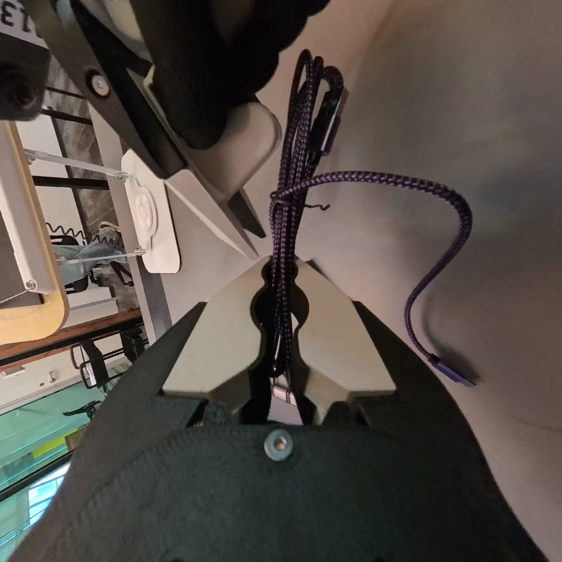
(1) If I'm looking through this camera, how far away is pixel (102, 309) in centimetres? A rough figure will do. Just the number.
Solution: 342
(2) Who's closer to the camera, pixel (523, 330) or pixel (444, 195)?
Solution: pixel (444, 195)
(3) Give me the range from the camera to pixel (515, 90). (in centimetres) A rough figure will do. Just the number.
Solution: 12
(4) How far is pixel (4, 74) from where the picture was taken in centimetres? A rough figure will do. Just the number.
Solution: 12
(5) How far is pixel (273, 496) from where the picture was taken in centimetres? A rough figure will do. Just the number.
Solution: 4
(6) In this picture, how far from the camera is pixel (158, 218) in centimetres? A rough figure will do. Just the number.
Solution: 41
